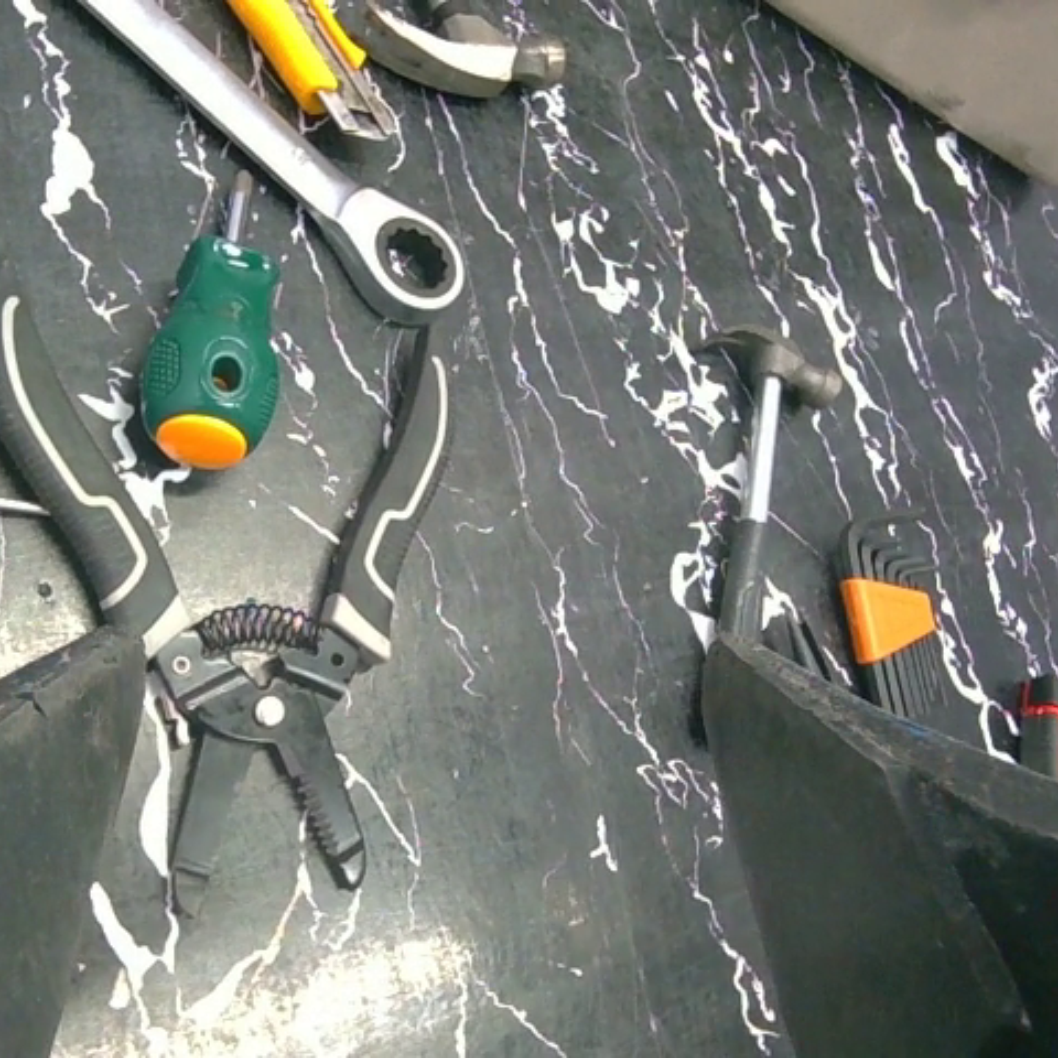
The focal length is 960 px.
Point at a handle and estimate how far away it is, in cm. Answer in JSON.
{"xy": [58, 461], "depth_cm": 22.1}
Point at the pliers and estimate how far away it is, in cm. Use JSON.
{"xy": [247, 715], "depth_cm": 23.4}
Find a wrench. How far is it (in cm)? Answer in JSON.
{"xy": [395, 252], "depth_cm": 30.8}
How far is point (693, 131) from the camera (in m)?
0.409
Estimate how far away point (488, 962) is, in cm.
25.4
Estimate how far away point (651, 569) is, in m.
0.323
